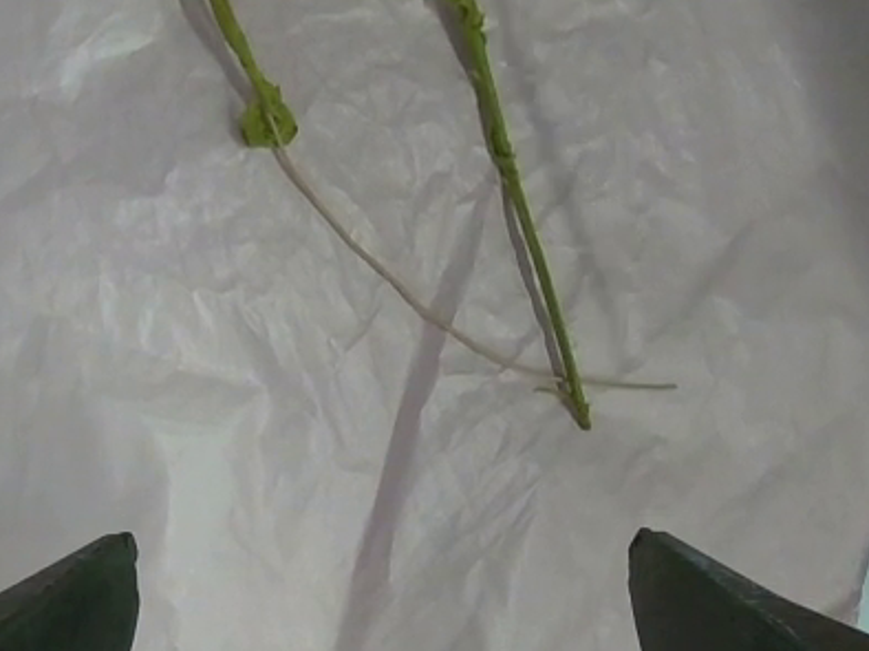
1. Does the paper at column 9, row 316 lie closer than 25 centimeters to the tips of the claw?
yep
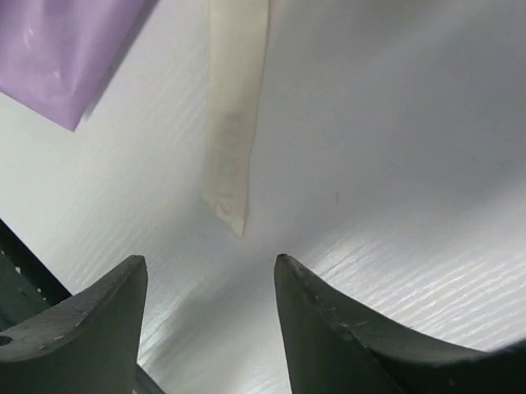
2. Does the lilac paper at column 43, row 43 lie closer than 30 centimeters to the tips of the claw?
yep
